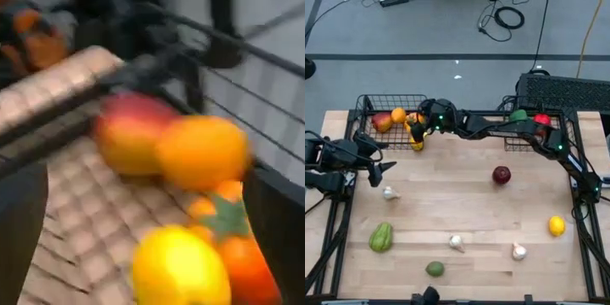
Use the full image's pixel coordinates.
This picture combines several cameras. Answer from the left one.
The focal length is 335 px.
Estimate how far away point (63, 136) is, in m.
0.389
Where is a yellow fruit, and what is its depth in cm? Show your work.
Location: (179, 264)
Edge pixels: (132, 264), (224, 264)
Size in pixels = 224 - 132 = 92 px
Real size: about 4.7 cm
Distance = focal length * real size / size in pixels = 335 * 4.7 / 92 = 17.1 cm
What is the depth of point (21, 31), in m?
1.787
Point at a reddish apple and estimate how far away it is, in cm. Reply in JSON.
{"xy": [132, 130], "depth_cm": 29.1}
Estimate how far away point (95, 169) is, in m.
0.357
